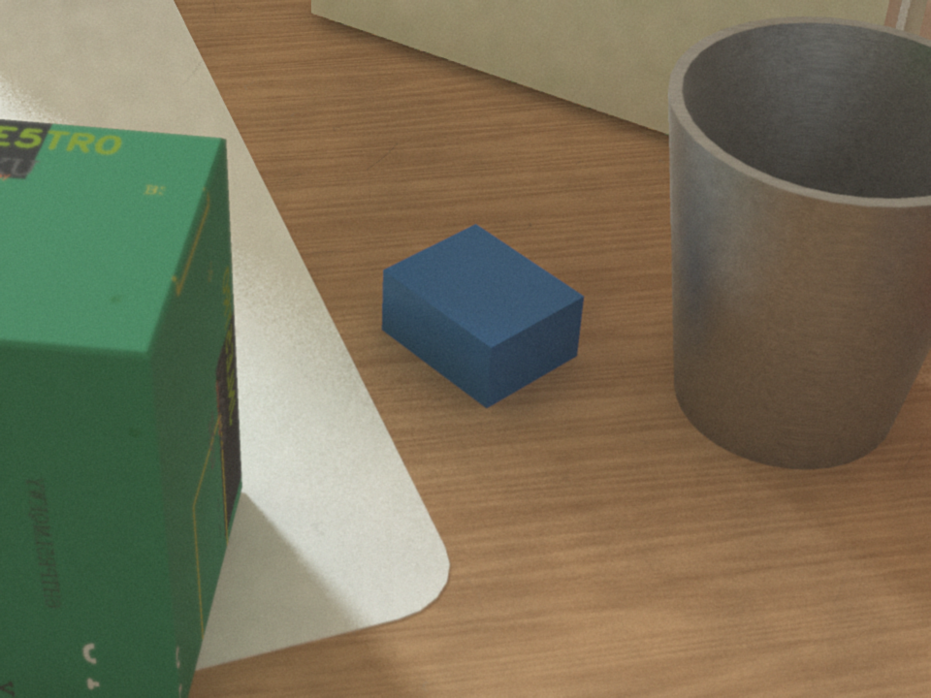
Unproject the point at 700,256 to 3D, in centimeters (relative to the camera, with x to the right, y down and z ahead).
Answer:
(5.3, -2.1, 38.8)

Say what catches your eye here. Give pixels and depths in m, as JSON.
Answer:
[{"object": "cup", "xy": [790, 261], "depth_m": 0.369}]

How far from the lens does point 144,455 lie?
0.302 meters

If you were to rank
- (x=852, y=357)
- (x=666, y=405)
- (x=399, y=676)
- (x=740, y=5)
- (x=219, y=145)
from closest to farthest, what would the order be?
(x=219, y=145) → (x=399, y=676) → (x=852, y=357) → (x=666, y=405) → (x=740, y=5)

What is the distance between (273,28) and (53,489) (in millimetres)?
289

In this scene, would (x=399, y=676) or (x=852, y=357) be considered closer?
(x=399, y=676)

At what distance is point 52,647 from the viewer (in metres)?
0.337

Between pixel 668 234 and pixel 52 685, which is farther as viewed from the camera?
pixel 668 234

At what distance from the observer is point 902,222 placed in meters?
0.357

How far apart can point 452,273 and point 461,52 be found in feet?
0.437

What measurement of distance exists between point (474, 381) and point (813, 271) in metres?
0.095

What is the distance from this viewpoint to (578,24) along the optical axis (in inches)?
20.43

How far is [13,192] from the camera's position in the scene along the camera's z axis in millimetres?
322

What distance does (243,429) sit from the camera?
417 mm

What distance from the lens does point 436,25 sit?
547 millimetres

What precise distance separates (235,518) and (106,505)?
0.085 m

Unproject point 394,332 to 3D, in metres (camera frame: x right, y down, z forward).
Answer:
(-0.018, -0.004, 0.445)

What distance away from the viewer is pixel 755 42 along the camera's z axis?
0.410 meters
